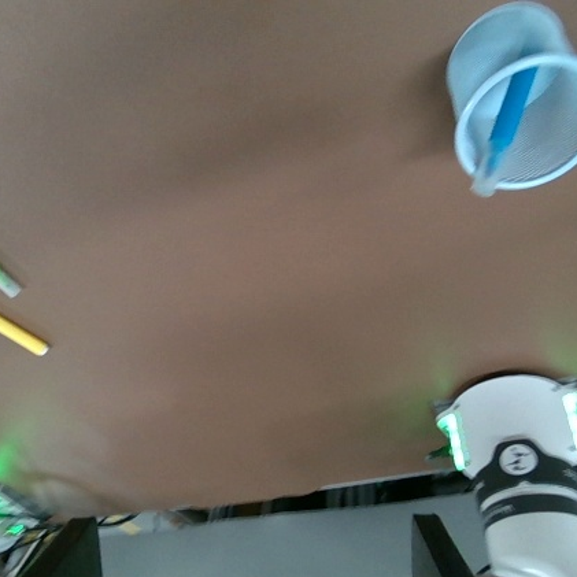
How far sideways must you move the gripper to be aligned with the blue marker at (x=506, y=122)? Right by 15.9 cm.
how far do the fingers have to go forward to get to the blue marker at (x=506, y=122) ~21.4 cm.
In the gripper frame, how far must I translate up or down so I'm aligned with the blue marker at (x=506, y=122)? Up by 17.8 cm.
